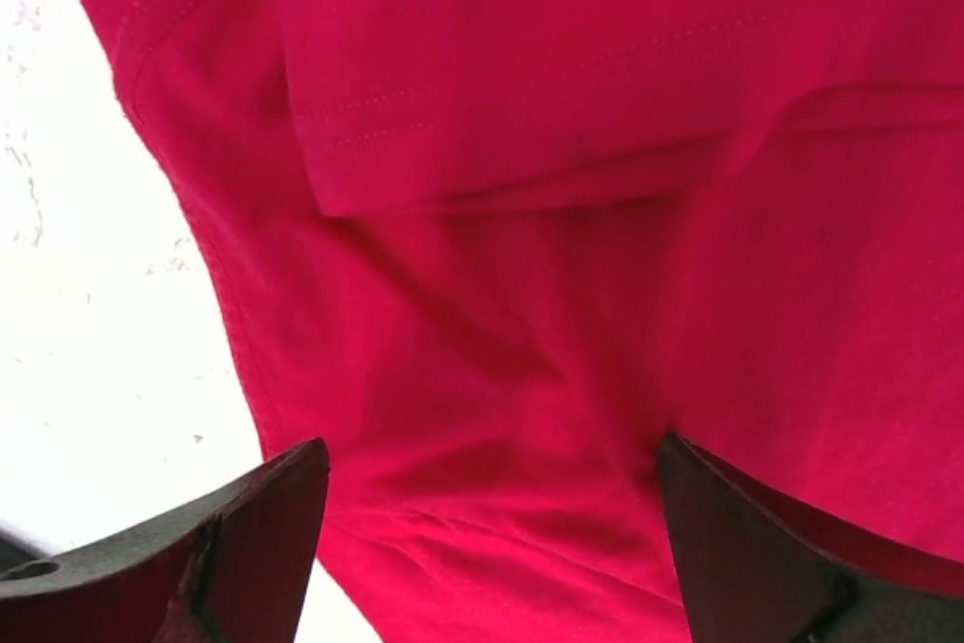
How far ahead along the tool axis is the red fabric at (518,235) from the TCP in inches? Moving straight along its axis, the tool tip reaches the level of the red fabric at (518,235) after 1.3 inches.
